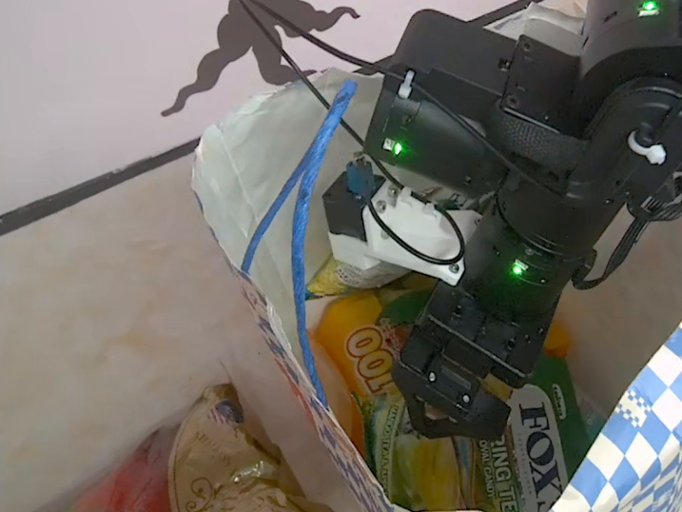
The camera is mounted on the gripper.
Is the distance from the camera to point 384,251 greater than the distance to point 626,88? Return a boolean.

true

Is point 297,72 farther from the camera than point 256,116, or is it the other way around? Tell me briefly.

Between point 297,72 and point 256,116, the more distant from the lens is point 297,72.

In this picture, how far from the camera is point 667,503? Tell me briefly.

Point 667,503 lies at roughly 29 cm from the camera.

